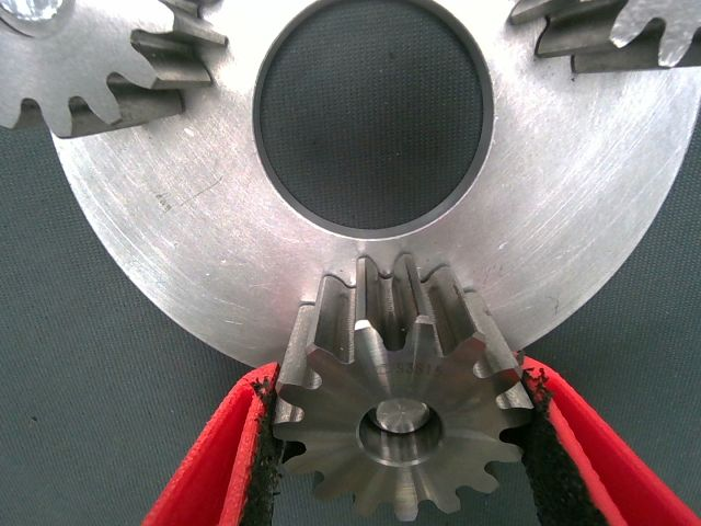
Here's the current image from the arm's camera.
- gripper aperture needed for the larger gear in cm?
- approx. 4.7 cm
- I want to know how far the larger gear is from the camera. Give it in cm.
- approx. 8.5 cm
